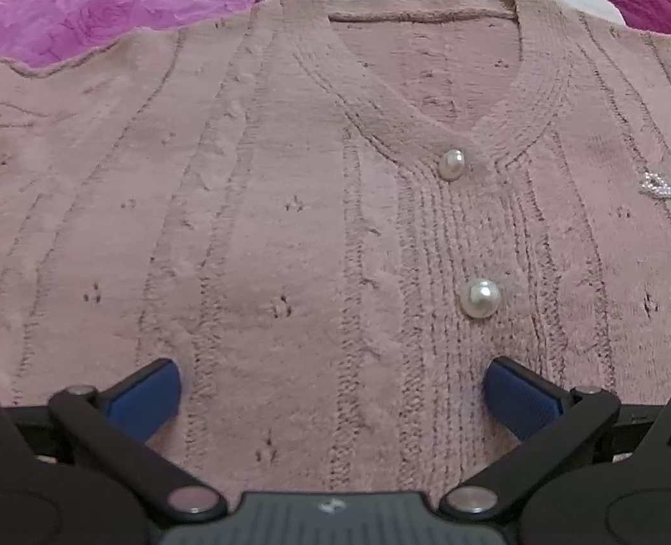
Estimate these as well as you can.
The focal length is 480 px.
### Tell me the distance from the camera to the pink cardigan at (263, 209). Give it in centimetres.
18.7 cm

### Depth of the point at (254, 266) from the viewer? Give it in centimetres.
17.0 cm

